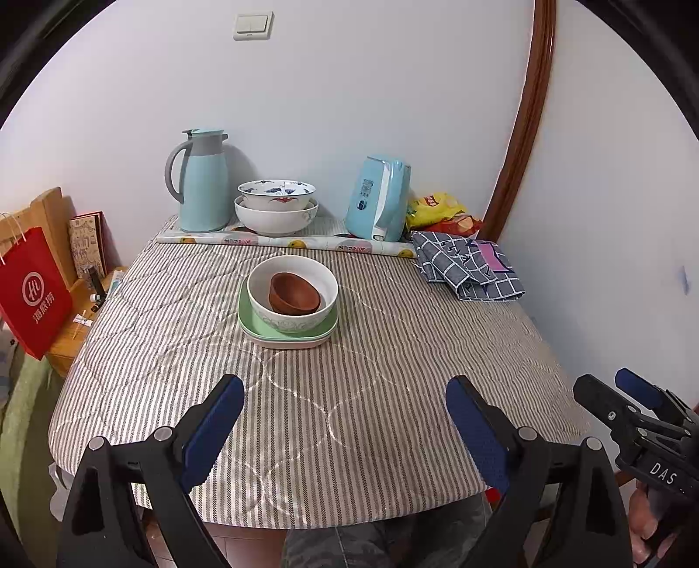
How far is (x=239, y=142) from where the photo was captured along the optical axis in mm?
542

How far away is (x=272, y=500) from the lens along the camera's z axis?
0.682ft

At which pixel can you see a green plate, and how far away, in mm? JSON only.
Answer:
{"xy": [245, 316], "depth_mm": 342}

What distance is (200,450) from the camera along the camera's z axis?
6.8cm

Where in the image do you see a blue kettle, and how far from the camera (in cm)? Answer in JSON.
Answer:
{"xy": [380, 199], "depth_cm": 55.3}

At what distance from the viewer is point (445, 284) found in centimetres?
56.5

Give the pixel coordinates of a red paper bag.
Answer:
(33, 288)

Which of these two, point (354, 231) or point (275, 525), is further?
point (354, 231)

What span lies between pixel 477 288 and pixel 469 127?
0.476 metres

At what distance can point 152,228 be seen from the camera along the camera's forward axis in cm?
62.4

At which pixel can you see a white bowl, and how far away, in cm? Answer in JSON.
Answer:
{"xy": [262, 284], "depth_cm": 35.8}

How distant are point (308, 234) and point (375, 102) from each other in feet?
1.259

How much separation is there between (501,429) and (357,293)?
16.37 inches

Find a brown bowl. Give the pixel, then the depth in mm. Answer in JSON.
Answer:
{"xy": [294, 294], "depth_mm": 371}

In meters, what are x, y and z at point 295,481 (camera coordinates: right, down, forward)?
(-0.052, 0.183, 0.230)

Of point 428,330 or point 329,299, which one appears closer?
point 329,299

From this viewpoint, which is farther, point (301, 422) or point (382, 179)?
point (382, 179)

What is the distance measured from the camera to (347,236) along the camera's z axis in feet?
2.097

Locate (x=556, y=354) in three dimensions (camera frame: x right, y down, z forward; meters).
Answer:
(0.559, 0.134, 0.540)

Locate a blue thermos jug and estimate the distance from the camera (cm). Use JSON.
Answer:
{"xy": [199, 183], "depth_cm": 47.3}

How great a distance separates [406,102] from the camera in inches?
21.08

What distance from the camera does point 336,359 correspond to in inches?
14.22

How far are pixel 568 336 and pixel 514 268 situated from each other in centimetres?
28.7
